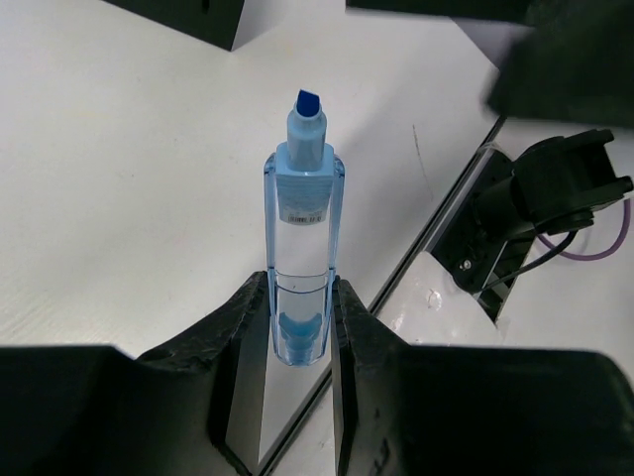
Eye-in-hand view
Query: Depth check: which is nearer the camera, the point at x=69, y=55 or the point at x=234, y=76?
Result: point at x=69, y=55
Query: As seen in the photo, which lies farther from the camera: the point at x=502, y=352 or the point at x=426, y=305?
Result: point at x=426, y=305
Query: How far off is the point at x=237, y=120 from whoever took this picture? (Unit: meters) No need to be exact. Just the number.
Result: 0.38
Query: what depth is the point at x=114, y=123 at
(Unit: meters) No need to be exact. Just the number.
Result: 0.34
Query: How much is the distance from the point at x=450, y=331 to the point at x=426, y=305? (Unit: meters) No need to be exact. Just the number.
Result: 0.04
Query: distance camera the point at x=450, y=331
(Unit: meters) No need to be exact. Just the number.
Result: 0.41
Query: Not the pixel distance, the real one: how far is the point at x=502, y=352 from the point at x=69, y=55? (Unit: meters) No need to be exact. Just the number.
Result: 0.42
